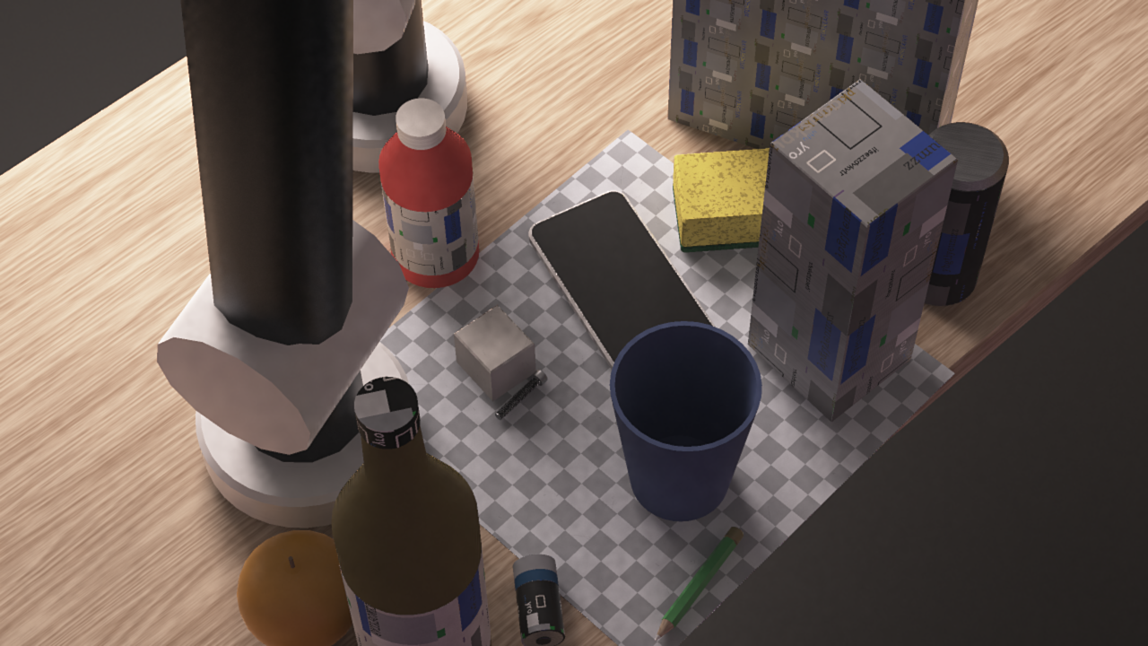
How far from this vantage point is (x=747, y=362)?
1223mm

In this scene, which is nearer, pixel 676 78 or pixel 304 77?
pixel 304 77

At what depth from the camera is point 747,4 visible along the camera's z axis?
1330 millimetres

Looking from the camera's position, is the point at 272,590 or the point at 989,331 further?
the point at 989,331

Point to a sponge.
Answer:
[719,199]

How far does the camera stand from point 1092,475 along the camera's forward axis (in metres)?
2.098

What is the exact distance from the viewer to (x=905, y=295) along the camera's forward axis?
4.139 ft

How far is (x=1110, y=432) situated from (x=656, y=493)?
1.002m

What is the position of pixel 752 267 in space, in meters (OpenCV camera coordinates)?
(0.118, -0.037, 1.390)

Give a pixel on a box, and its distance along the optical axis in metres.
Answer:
(847, 247), 1.178 metres

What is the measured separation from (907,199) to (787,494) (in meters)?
0.228

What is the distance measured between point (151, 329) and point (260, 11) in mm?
506

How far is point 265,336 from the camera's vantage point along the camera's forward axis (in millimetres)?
1150

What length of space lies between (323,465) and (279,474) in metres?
0.027

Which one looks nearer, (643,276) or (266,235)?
(266,235)

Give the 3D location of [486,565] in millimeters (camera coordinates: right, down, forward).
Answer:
(-53, 148, 1273)

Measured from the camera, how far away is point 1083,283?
2225 millimetres

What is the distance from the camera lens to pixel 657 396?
128.0cm

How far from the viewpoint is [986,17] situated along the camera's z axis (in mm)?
1509
